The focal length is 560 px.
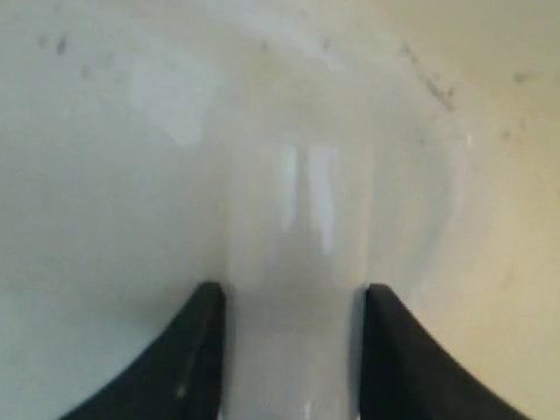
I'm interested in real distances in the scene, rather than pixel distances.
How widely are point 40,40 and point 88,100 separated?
0.51 inches

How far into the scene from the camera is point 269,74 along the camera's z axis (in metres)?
0.115

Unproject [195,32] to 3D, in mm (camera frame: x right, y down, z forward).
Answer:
(-16, -34, 108)

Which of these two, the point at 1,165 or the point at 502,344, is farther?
the point at 502,344

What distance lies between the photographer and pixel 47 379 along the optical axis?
0.119 metres

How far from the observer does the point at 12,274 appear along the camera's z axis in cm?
11.1

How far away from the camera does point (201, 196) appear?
11.6 centimetres

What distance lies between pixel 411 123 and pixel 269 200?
3.8 centimetres

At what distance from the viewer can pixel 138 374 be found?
0.081 m

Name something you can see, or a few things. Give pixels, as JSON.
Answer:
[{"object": "clear tube", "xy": [295, 258]}]

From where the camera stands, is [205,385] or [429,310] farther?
[429,310]

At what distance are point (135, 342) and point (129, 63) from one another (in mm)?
57

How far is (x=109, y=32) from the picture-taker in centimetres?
10.4

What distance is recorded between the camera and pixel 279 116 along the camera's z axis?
11.6 cm

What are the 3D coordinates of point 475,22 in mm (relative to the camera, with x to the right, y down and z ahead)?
(44, -43, 126)

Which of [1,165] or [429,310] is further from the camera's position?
[429,310]

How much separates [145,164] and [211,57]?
0.025 meters

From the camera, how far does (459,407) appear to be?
7.4 cm
